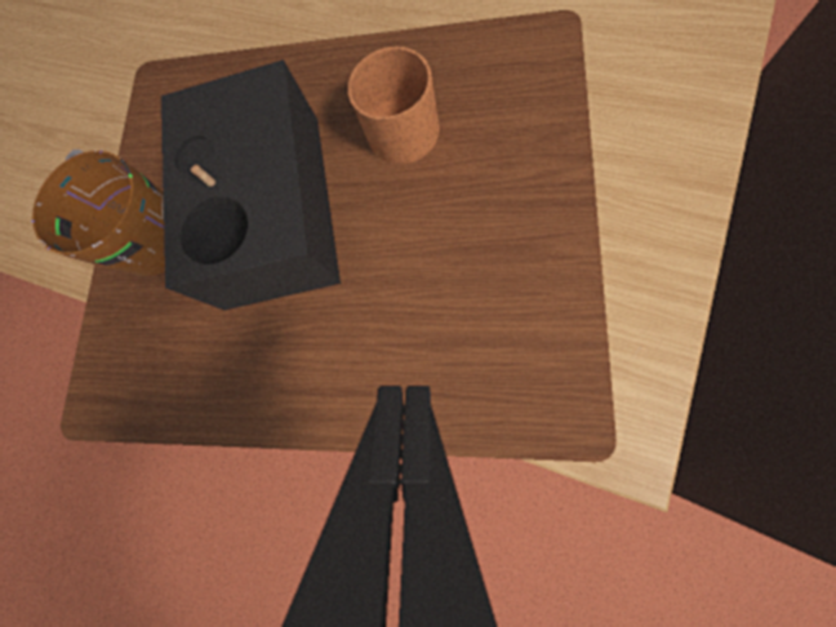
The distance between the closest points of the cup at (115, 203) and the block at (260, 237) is 22 millimetres.
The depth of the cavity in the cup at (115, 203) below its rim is 69 millimetres.
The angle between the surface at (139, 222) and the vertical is 3 deg.
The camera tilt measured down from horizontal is 74 deg.
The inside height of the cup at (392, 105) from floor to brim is 50 millimetres.
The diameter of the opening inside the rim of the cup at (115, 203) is 85 millimetres.
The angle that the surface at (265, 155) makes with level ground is 0 deg.
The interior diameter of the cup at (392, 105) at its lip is 62 millimetres.
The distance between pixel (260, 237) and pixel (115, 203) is 197 millimetres.
